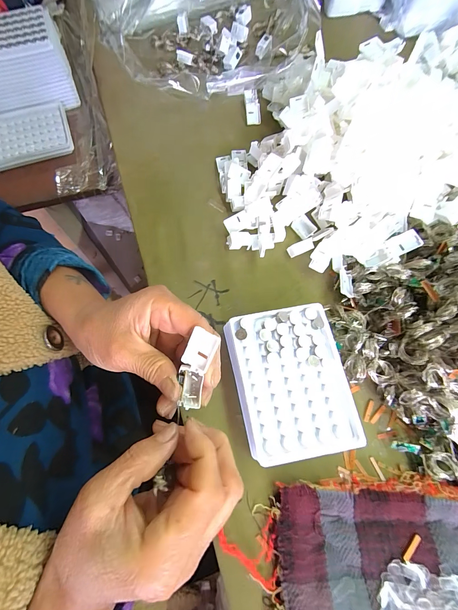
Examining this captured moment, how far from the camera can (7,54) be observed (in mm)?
348

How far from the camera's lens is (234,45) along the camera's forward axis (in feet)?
1.352

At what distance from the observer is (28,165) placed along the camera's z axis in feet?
1.263

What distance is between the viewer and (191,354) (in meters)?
0.191

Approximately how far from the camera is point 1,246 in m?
0.260

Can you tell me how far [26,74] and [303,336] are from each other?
52.7cm

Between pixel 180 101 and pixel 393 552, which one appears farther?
pixel 180 101

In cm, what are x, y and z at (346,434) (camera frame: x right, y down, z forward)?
(10.0, 11.2, 26.2)

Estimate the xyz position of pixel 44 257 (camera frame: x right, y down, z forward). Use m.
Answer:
(-0.183, -0.047, 0.256)

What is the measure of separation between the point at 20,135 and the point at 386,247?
52.1 centimetres

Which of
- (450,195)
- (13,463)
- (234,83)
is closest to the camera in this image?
(13,463)

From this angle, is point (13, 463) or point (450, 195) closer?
point (13, 463)

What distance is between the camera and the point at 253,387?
26.4cm

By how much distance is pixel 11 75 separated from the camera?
1.192ft

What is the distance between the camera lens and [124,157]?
352 mm

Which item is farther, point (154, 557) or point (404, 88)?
point (404, 88)

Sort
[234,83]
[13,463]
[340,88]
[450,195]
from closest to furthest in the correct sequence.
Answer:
[13,463] → [340,88] → [450,195] → [234,83]

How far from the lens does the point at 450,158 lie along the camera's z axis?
325mm

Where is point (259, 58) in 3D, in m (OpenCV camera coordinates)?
(0.043, -0.376, 0.413)

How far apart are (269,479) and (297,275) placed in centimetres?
20.8

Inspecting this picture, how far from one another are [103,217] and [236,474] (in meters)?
1.047

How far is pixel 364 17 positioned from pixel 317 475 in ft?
2.272

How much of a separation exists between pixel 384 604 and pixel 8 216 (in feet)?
1.627
